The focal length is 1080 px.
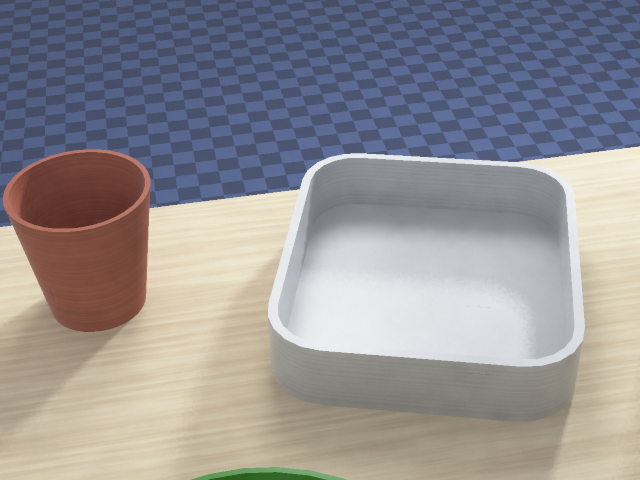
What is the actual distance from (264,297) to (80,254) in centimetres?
12.1

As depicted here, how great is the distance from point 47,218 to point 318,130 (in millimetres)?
1503

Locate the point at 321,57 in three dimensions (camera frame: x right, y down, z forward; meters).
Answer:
(0.003, -0.399, 2.365)

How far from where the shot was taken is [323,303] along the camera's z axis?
0.64 meters

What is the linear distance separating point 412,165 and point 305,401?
19.1cm

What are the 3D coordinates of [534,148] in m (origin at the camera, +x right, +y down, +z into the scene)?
(0.407, -0.174, 2.052)

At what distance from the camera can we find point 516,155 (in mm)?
2034

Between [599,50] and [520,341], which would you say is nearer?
[520,341]

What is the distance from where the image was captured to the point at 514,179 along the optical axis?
69.5 cm

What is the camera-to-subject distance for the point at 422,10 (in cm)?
254.0

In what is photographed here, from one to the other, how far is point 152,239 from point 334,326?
5.85 inches

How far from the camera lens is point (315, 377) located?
0.57 meters

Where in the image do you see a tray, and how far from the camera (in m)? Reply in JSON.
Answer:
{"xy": [430, 288], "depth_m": 0.652}

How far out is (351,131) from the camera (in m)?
2.12

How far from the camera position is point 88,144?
2101 millimetres

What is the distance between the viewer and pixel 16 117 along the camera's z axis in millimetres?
2190

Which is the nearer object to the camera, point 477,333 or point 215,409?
point 215,409
